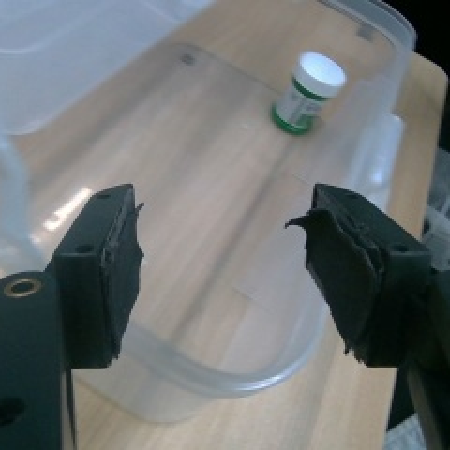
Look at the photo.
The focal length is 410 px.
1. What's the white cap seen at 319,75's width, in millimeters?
38mm
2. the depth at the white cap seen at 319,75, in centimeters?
31.2cm
